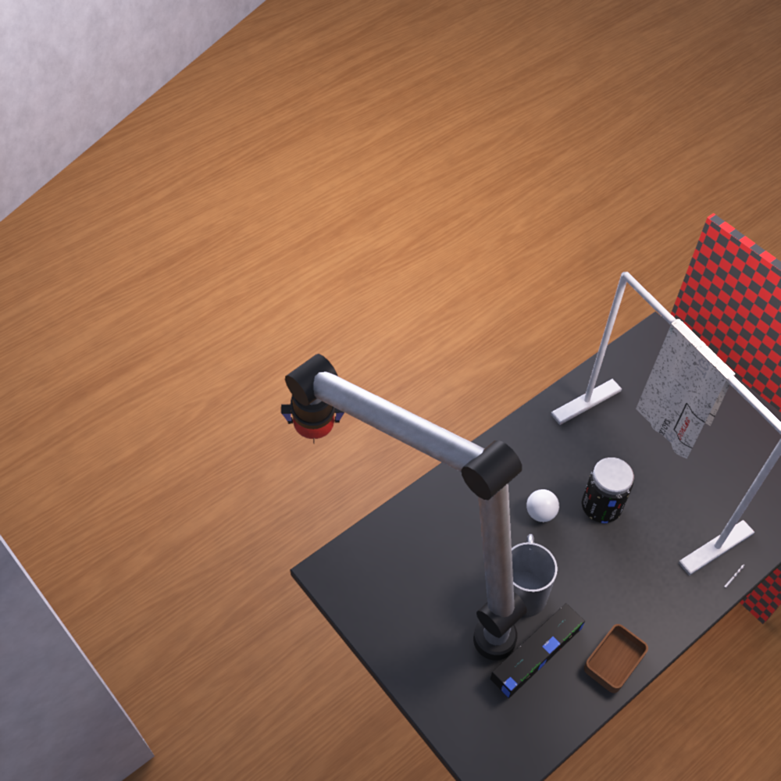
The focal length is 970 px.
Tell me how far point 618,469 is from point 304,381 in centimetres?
64.2

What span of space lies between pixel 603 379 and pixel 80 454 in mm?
1656

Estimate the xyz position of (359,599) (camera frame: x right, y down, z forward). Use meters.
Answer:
(-0.056, 0.377, 1.750)

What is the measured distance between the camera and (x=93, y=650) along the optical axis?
101.37 inches

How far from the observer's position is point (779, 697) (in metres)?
2.52

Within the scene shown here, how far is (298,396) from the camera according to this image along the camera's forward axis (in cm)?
149.7

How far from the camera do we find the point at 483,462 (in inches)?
51.23

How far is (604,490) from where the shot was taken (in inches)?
68.96

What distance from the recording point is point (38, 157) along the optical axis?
350.3 cm

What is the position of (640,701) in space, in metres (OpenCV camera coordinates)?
(0.644, 0.804, 2.507)

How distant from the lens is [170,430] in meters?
2.97

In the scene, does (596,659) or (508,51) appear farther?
(508,51)

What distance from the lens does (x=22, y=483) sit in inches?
112.79

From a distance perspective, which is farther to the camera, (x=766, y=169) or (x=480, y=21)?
(x=480, y=21)

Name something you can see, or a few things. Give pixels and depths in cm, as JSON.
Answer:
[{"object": "mug", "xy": [533, 575], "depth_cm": 177.6}, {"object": "ball", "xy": [543, 505], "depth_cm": 179.9}]

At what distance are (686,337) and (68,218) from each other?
2.57m

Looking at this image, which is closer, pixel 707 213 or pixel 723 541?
pixel 723 541

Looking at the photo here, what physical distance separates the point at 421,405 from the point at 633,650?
56.54 inches
